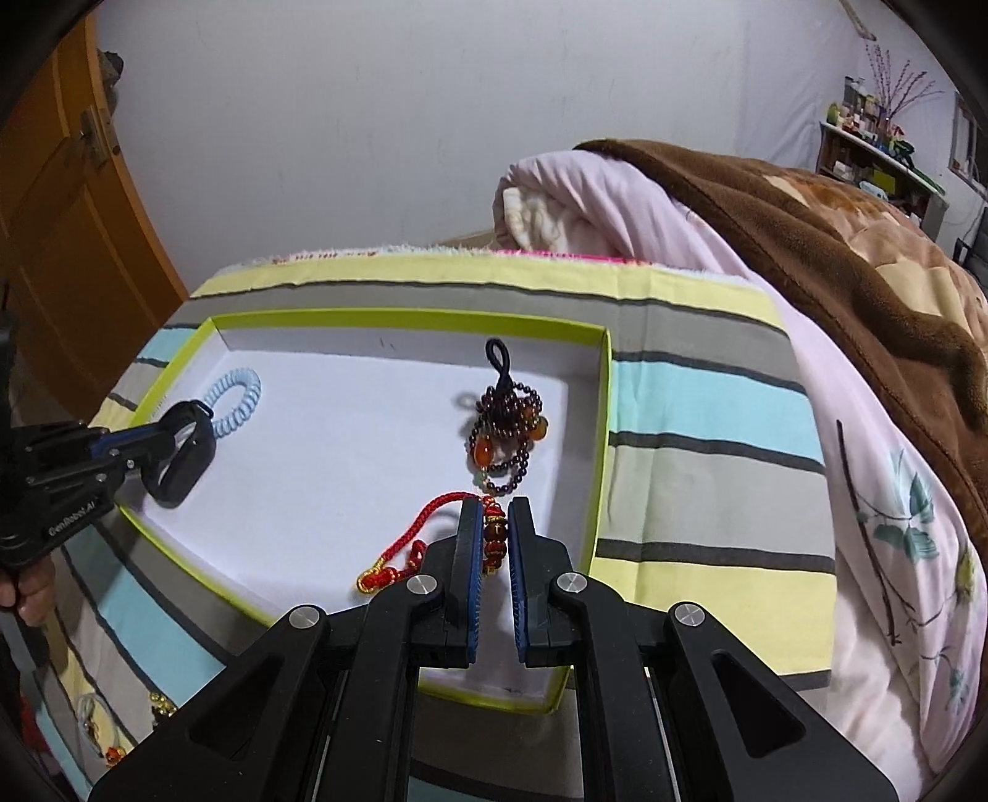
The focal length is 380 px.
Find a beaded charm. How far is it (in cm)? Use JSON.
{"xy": [509, 424], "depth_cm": 15.5}
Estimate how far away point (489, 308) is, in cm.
23.1
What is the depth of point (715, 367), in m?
0.18
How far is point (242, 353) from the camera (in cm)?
23.9
